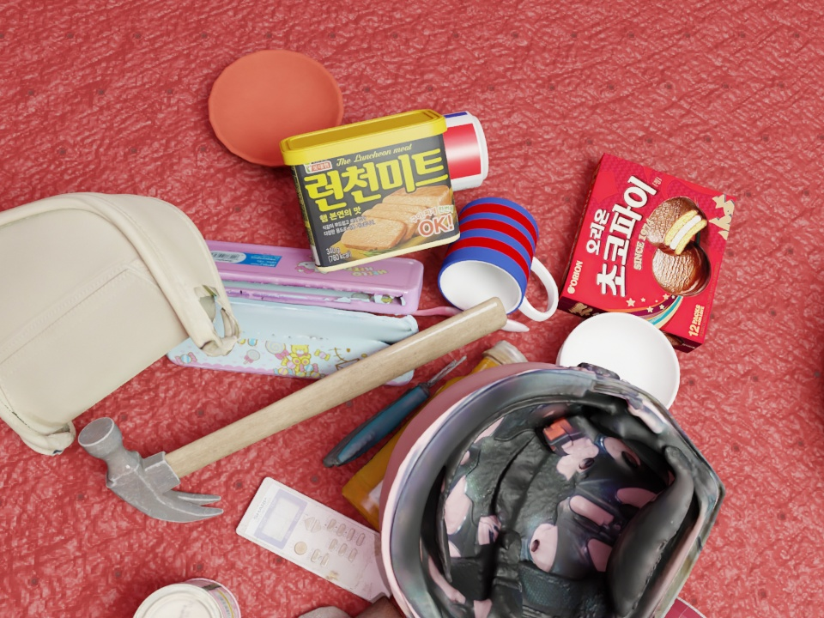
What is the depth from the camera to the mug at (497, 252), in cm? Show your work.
Edges: (507, 199), (507, 313)
True size across the view ~ 10.1 cm
Size in pixels = 313 - 199 = 114 px
Focal length ~ 790 px
Distance = focal length * true size / size in pixels = 790 * 10.1 / 114 = 70.0 cm
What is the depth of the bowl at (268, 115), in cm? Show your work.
Edges: (208, 109), (344, 109)
True size across the view ~ 12.7 cm
Size in pixels = 344 - 208 = 136 px
Distance = focal length * true size / size in pixels = 790 * 12.7 / 136 = 73.8 cm
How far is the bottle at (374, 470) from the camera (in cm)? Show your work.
Edges: (508, 342), (358, 512)
True size across the view ~ 19.0 cm
Size in pixels = sqrt((508 - 358)**2 + (512 - 342)**2) = 227 px
Distance = focal length * true size / size in pixels = 790 * 19.0 / 227 = 66.1 cm
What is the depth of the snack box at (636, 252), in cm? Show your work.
Edges: (630, 161), (582, 316)
True size across the view ~ 15.2 cm
Size in pixels = sqrt((630 - 582)**2 + (316 - 161)**2) = 162 px
Distance = focal length * true size / size in pixels = 790 * 15.2 / 162 = 74.1 cm
